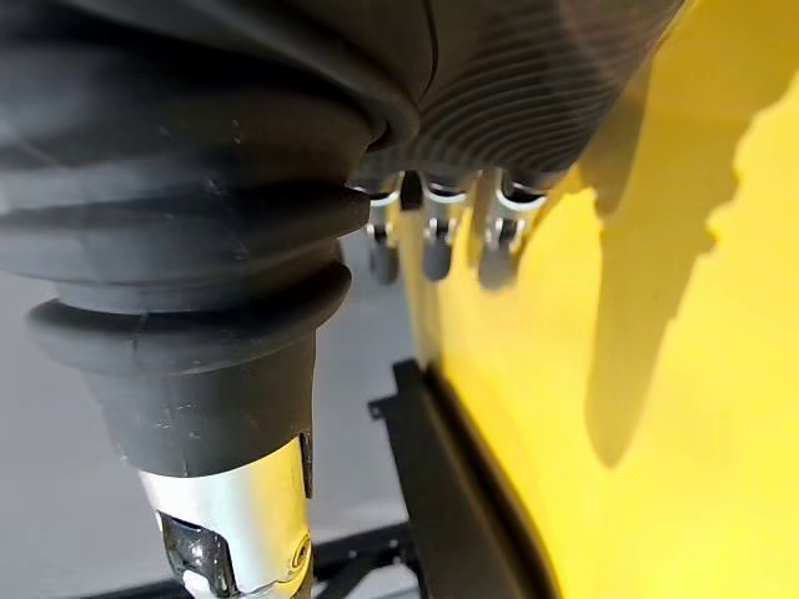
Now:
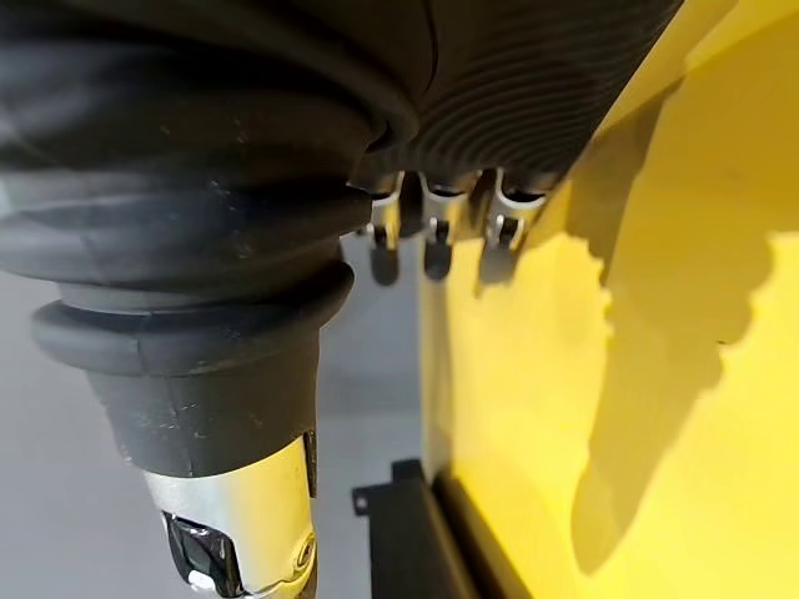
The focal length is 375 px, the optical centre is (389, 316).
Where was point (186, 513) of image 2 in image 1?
on the gripper
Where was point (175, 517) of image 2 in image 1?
on the gripper
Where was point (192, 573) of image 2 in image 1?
on the gripper
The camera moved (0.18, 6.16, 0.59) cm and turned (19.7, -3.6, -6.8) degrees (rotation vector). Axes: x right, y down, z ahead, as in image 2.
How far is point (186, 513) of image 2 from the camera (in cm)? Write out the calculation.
Same point in image 1: it moves with the camera, so can't triangulate
Depth ≈ 7.8 cm
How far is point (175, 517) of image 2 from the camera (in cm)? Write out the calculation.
Same point in image 1: it moves with the camera, so can't triangulate
Depth ≈ 7.9 cm
